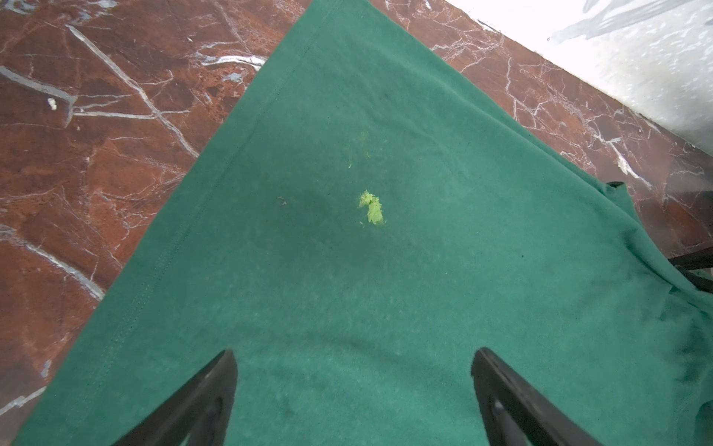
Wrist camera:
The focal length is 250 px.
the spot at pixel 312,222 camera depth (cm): 21
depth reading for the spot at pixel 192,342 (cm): 17
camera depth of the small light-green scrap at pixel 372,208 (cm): 22
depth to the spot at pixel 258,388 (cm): 17
